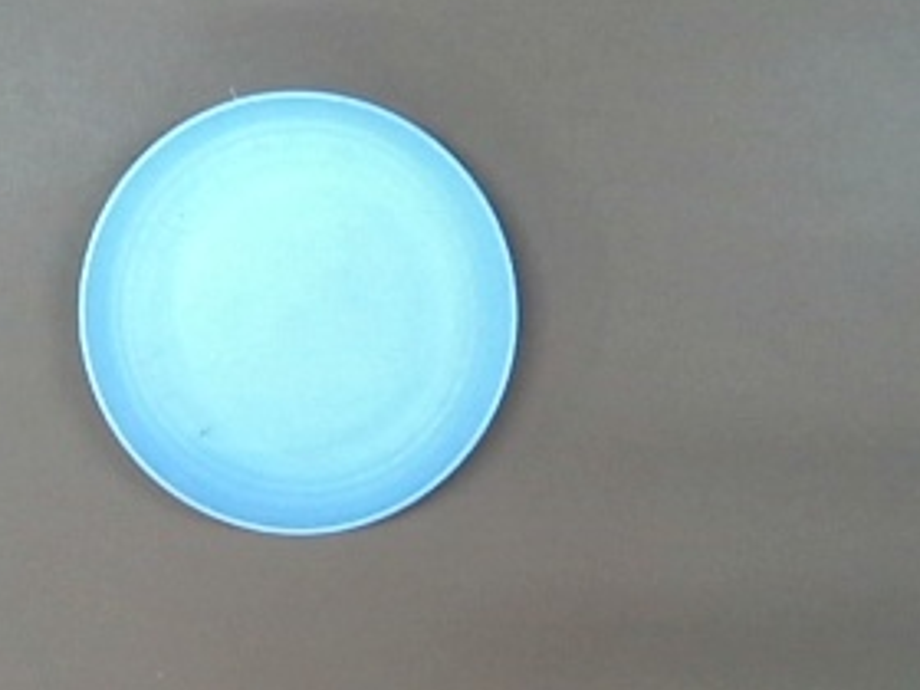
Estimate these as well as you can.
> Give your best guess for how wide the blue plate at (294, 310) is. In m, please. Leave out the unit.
0.200
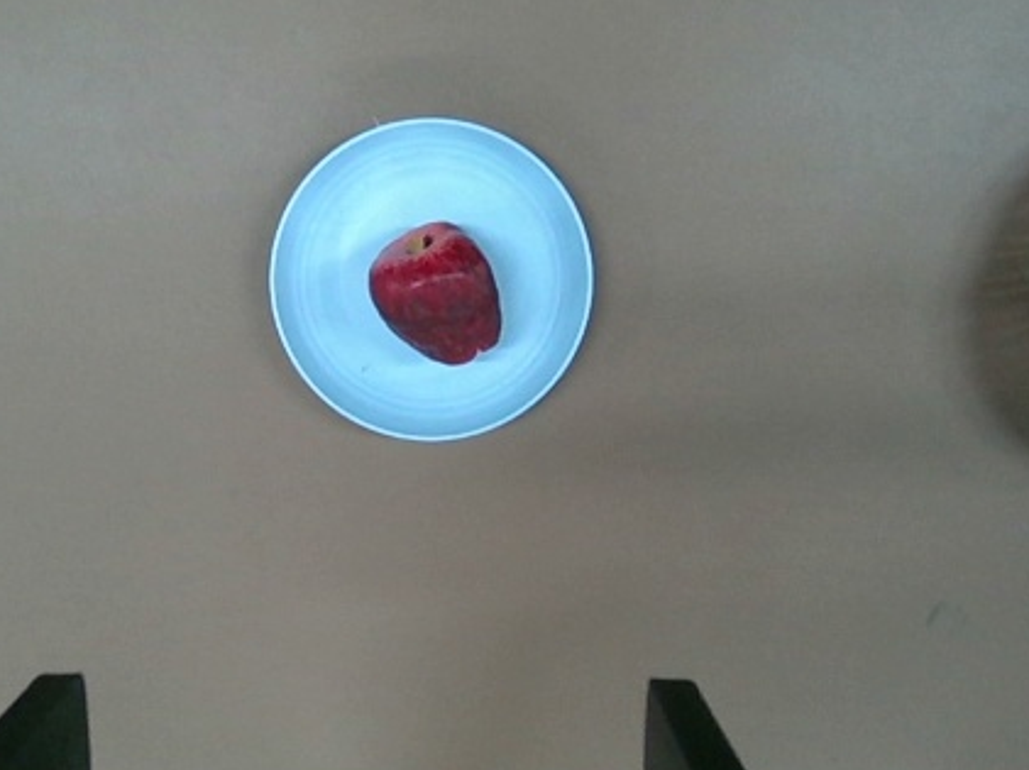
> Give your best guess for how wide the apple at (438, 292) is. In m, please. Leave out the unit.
0.065
